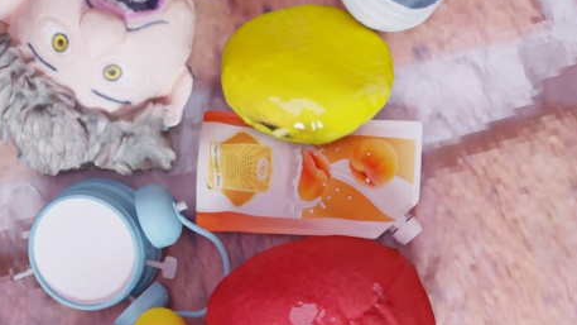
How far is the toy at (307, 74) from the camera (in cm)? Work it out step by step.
Opposite edges: (220, 74), (393, 74)
True size ≈ 9.4 cm
Apparent size = 393 − 220 = 173 px
Focal length ≈ 1160 px
Distance from the camera = focal length × true size / apparent size = 1160 × 9.4 / 173 = 63.0 cm
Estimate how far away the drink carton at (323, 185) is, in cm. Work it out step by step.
Opposite edges: (196, 171), (421, 182)
True size ≈ 12.4 cm
Apparent size = √((421 − 196)² + (182 − 171)²) = 225 px
Distance from the camera = focal length × true size / apparent size = 1160 × 12.4 / 225 = 63.9 cm
